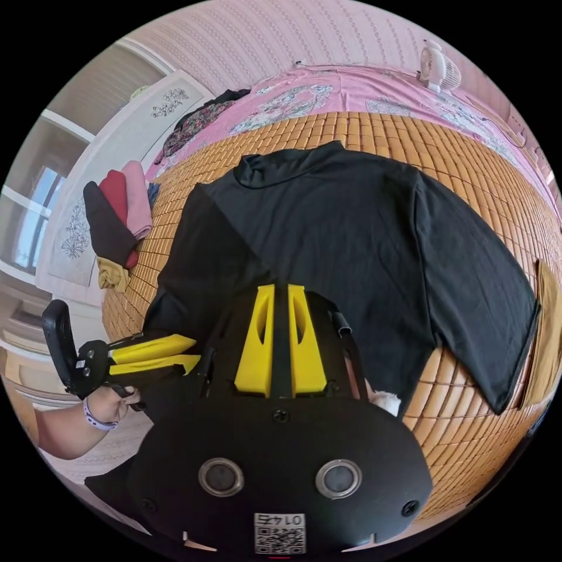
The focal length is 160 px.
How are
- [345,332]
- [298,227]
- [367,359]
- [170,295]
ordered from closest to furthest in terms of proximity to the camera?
1. [345,332]
2. [367,359]
3. [298,227]
4. [170,295]

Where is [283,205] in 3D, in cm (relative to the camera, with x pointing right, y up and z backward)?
(0.1, 10.6, -19.9)

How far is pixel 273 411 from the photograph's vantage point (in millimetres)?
45

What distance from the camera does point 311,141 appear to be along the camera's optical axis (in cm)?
20.6

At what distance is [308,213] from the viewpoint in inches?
7.20

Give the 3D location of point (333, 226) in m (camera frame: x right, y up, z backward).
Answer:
(0.057, 0.066, -0.168)

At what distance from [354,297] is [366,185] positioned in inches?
5.32

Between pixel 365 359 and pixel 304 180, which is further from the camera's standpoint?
pixel 304 180

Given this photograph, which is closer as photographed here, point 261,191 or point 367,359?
point 367,359

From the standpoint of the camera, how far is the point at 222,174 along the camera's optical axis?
0.900ft

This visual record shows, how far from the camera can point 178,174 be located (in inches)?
15.21

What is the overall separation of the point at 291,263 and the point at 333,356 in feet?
0.407

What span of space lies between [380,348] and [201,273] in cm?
24.1

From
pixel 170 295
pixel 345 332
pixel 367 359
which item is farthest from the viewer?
pixel 170 295

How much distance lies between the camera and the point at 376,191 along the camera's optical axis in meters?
0.154

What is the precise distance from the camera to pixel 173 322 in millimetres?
227

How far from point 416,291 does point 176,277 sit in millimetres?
328

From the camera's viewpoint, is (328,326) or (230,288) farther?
(230,288)

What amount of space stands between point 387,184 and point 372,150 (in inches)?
2.93

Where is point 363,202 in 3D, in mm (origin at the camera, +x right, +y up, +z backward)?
(92, 96, -159)

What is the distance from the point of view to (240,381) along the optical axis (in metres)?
0.059

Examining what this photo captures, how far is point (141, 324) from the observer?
0.280 metres

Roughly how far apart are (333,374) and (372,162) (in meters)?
0.239
